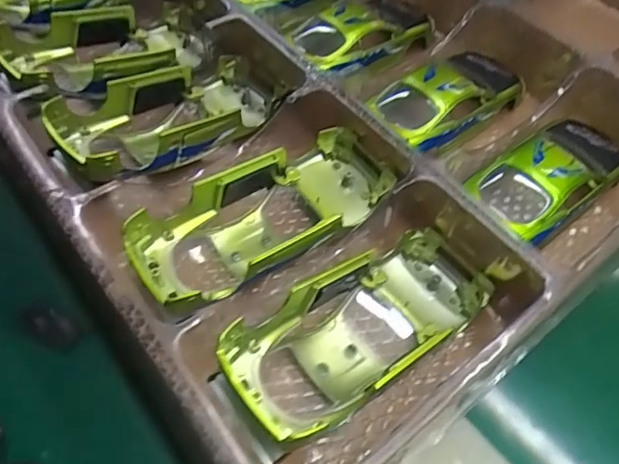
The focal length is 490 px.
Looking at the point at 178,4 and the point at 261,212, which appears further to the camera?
the point at 178,4

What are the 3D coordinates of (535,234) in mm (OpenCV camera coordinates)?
(116, 1, 252)

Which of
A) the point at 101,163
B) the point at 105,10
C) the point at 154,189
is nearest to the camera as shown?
the point at 101,163

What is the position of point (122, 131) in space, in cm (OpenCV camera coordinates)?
(-10.7, -5.8, 28.5)

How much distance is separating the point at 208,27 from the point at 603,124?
25.6 cm

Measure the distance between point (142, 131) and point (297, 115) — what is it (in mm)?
93

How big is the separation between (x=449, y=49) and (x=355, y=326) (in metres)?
0.209

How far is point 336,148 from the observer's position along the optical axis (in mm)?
277

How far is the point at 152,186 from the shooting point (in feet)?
0.849

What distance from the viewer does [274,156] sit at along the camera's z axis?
0.254 meters

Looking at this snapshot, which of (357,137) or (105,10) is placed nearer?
(357,137)

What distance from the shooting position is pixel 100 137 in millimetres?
279

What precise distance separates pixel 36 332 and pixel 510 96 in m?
0.305

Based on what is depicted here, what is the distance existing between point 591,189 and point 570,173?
0.077 ft

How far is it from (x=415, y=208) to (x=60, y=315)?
0.186 m

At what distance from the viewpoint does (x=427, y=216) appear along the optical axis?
10.38 inches

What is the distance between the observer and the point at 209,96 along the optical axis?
1.036 ft

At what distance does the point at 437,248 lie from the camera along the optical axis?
25.7cm

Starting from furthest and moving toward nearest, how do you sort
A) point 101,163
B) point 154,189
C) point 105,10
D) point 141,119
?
1. point 105,10
2. point 141,119
3. point 154,189
4. point 101,163

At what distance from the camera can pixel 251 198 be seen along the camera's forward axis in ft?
0.870

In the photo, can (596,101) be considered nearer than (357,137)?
No

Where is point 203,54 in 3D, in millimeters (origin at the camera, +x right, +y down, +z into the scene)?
(-72, -121, 339)

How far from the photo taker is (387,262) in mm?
255
